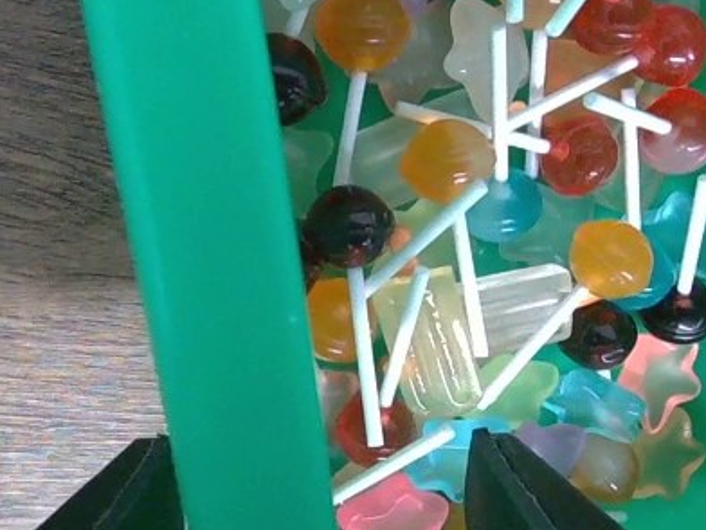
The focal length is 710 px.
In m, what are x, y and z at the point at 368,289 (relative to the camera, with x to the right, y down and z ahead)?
(0.002, 0.004, 0.118)

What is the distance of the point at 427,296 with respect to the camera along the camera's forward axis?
0.12 metres

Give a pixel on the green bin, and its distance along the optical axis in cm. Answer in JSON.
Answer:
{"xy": [226, 141], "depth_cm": 4.2}

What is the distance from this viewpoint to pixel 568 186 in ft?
0.42

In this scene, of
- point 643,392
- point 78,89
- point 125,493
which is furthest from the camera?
point 643,392

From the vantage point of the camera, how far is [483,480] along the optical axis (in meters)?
0.09

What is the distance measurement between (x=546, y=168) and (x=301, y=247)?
4.7 centimetres

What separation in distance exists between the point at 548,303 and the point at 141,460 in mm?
76

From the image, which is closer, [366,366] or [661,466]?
[366,366]

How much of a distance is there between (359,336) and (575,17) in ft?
0.21

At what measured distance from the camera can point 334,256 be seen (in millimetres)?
115

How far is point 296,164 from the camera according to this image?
0.388 ft

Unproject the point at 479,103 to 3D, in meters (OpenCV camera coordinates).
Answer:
(0.021, -0.027, 0.116)

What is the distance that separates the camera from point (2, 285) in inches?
4.49

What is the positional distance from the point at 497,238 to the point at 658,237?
0.03 metres

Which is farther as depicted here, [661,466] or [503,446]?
[661,466]

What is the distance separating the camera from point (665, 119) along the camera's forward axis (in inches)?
4.93

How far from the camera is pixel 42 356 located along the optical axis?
119mm
